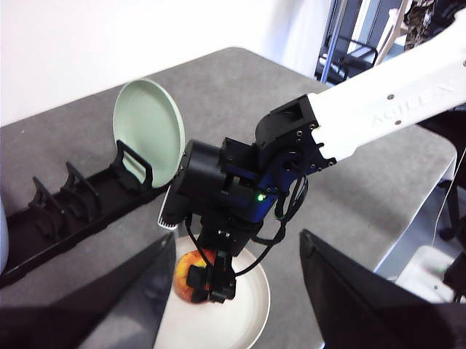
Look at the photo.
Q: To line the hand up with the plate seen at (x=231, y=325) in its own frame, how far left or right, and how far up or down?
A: left 0.9 centimetres and down 29.1 centimetres
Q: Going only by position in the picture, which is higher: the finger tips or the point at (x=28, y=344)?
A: the finger tips
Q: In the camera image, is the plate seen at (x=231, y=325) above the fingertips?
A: no
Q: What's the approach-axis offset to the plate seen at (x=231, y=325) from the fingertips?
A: around 24.9 centimetres
